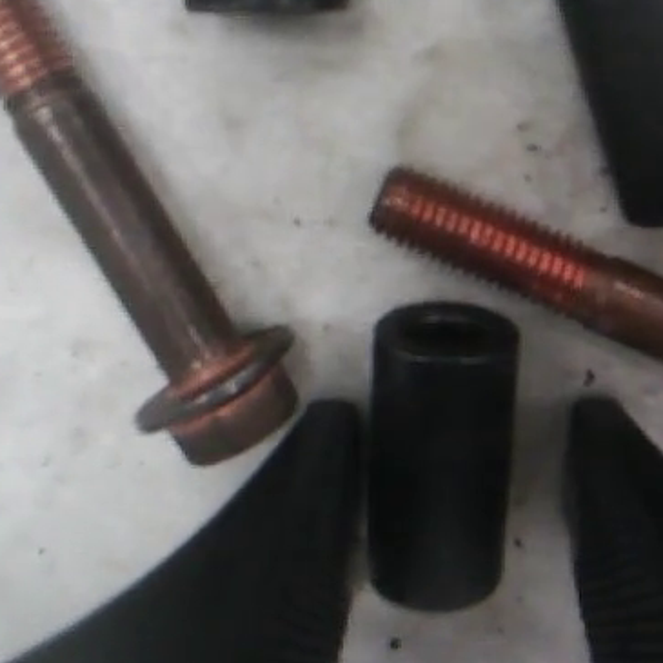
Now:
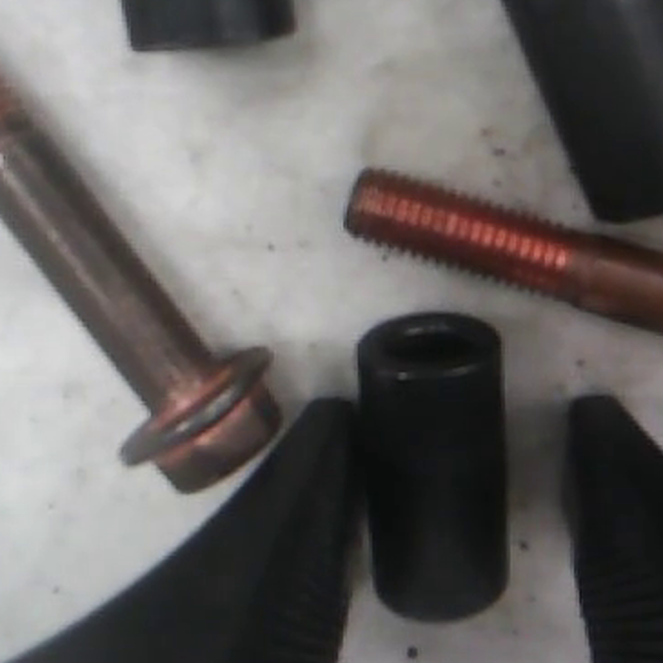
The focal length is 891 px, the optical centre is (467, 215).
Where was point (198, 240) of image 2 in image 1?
[226, 209]
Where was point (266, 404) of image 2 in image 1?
[283, 384]
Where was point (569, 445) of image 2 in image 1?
[573, 448]
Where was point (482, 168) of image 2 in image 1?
[514, 162]
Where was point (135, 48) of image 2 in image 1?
[189, 8]
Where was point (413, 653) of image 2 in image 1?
[395, 644]
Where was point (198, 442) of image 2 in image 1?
[210, 409]
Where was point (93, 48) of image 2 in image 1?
[142, 6]
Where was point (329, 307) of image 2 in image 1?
[349, 288]
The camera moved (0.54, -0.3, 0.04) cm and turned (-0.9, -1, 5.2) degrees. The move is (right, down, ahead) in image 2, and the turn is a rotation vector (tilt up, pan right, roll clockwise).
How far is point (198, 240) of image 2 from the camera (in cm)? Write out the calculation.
Same point in image 1: (226, 209)
Lens distortion: small
Without the rotation = (226, 209) rotated by (0.9, 1, -5.2) degrees = (242, 216)
Shift in x = 242 − 198 = 44 px
Pixels from centre = 242 − 467 = -225 px
Depth = (focal length × move right − pixels from centre × move ahead) / shift = (891 × 0.54 − (-225) × 0.04) / 44 = (481.14 − (-9)) / 44 = 490.14 / 44 = 11.1 cm
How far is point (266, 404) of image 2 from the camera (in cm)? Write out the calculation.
Same point in image 1: (283, 384)
Lens distortion: small
Without the rotation = (283, 384) rotated by (0.9, 1, -5.2) degrees = (315, 384)
Shift in x = 315 − 266 = 49 px
Pixels from centre = 315 − 467 = -152 px
Depth = (focal length × move right − pixels from centre × move ahead) / shift = (891 × 0.54 − (-152) × 0.04) / 49 = (481.14 − (-6.08)) / 49 = 487.22 / 49 = 9.9 cm
